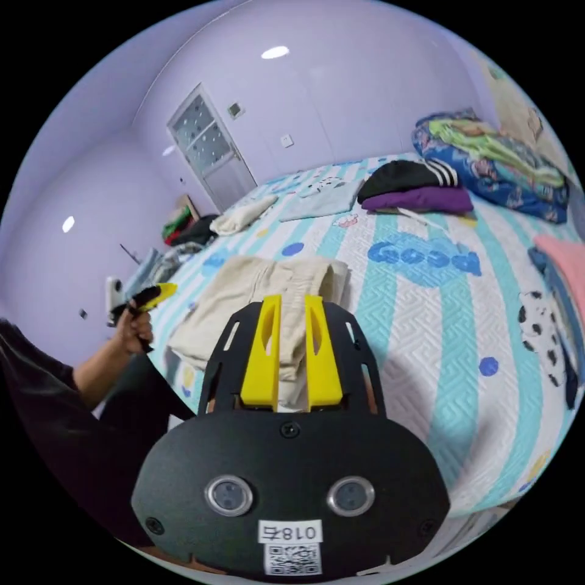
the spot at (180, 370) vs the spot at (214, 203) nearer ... The spot at (180, 370).
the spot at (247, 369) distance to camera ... 2.7 inches.
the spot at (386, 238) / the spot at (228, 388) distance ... 16.9 inches.
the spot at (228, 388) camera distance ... 2.4 inches.
